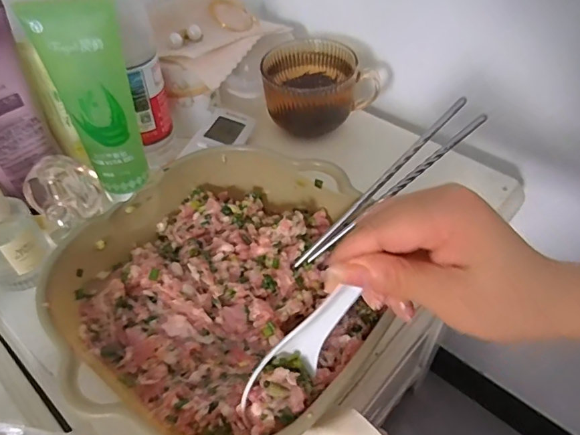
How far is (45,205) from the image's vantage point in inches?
15.87

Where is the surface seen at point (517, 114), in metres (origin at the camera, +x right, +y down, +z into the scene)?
(0.244, -0.110, 0.515)

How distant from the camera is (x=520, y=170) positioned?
0.532 meters

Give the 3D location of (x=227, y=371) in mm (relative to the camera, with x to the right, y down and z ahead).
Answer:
(-42, 102, 309)

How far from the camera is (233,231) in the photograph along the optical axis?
1.262 ft

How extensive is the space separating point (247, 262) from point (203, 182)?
97mm

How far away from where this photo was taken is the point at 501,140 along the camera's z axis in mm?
533

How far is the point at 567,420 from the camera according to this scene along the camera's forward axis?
0.713 m

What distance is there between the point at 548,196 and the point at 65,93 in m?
0.496

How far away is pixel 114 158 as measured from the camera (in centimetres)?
42.6

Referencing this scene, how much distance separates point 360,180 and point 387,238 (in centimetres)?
31.4

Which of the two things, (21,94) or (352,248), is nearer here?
(352,248)

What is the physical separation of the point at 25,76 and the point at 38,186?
91mm

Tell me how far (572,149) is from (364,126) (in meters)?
0.216

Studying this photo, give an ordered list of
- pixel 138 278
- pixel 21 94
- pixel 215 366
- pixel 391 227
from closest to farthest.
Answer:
pixel 391 227 < pixel 215 366 < pixel 138 278 < pixel 21 94

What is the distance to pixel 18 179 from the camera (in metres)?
0.408

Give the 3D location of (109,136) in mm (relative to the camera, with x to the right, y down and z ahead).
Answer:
(-160, -72, 412)

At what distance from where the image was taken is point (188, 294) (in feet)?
1.119

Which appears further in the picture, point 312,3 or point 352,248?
point 312,3

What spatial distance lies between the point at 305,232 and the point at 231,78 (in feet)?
0.869

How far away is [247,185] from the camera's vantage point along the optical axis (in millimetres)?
428

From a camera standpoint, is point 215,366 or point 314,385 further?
point 215,366

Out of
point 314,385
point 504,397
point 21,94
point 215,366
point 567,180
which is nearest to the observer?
point 314,385
